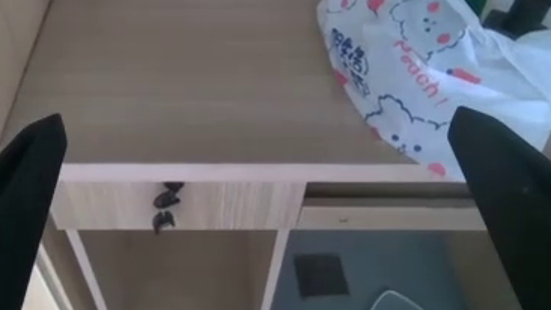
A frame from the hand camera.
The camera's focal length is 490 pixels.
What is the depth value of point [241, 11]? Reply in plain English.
Looks like 63.3 cm.
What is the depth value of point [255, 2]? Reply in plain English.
Looks like 64.6 cm.
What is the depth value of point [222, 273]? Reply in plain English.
Looks like 103.3 cm.
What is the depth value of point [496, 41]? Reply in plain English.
Looks like 41.9 cm.
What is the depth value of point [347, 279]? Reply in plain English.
Looks like 117.4 cm.
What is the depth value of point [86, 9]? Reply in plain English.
Looks like 60.7 cm.
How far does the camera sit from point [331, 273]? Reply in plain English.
It's roughly 117.8 cm from the lens.
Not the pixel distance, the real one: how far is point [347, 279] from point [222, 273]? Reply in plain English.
Roughly 30.8 cm.
